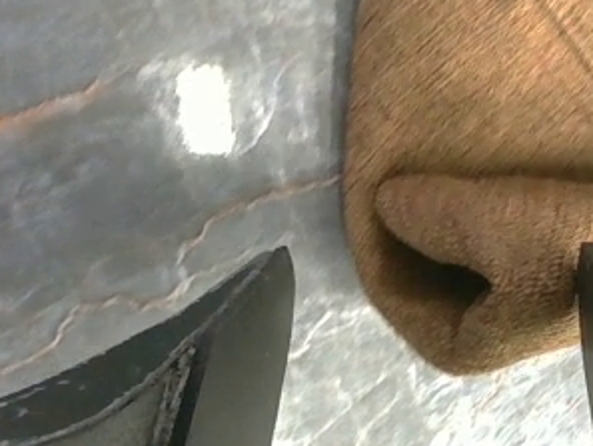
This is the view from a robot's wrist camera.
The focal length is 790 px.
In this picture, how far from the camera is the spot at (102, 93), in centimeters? 14.9 cm
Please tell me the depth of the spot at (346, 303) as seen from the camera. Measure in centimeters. 17.9 cm
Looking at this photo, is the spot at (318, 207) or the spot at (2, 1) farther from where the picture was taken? The spot at (318, 207)
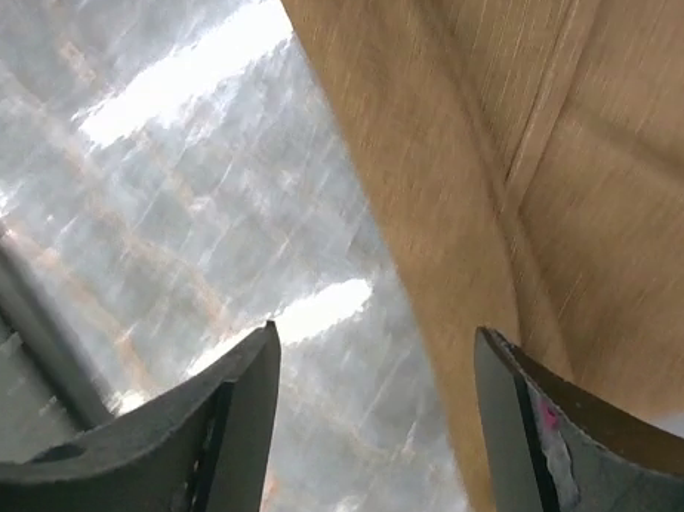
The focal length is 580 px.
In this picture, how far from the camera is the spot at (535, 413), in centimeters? 9.2 cm
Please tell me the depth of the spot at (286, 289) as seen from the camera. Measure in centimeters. 22.7 cm
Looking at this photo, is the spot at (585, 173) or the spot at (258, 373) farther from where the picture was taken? The spot at (585, 173)
